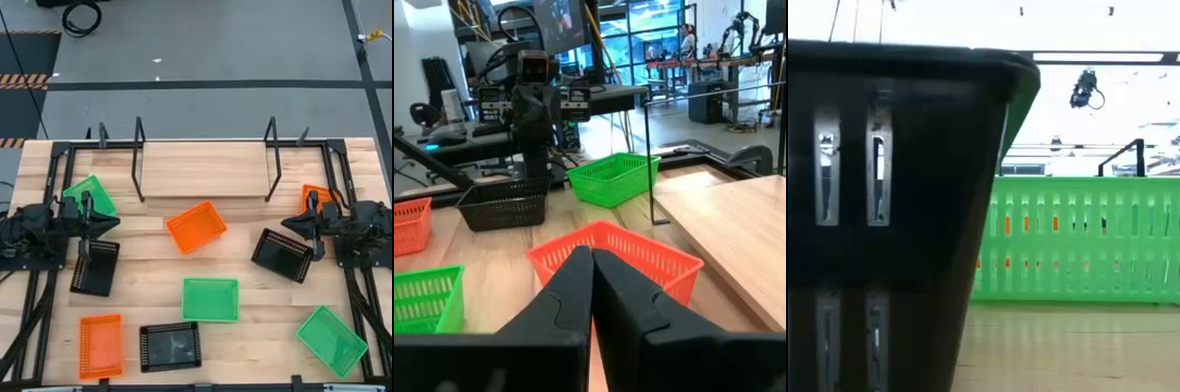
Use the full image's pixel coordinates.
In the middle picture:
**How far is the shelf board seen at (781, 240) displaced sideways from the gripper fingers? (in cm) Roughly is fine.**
Right 22 centimetres.

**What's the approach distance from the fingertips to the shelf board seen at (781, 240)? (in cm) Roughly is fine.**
24 centimetres.

